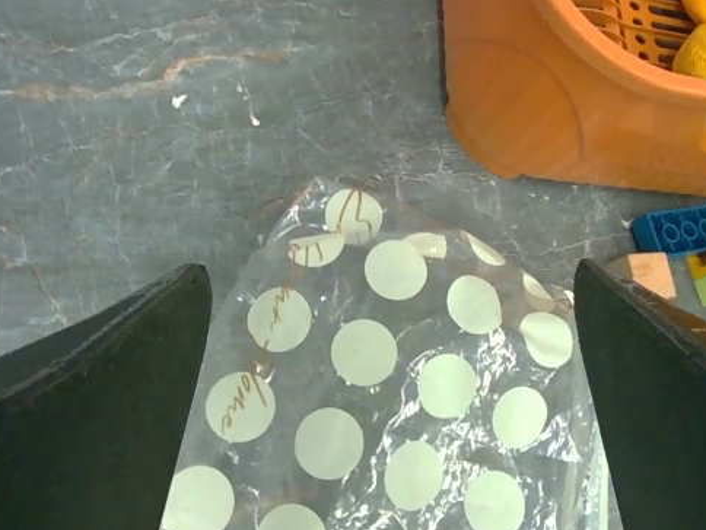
If the end effector travels 40 centimeters straight along where it's pointed, does it stop short of the blue building block near (x=677, y=232)?
nope

From the wrist camera view, is the blue building block near (x=677, y=232) on the gripper's left side?
nope

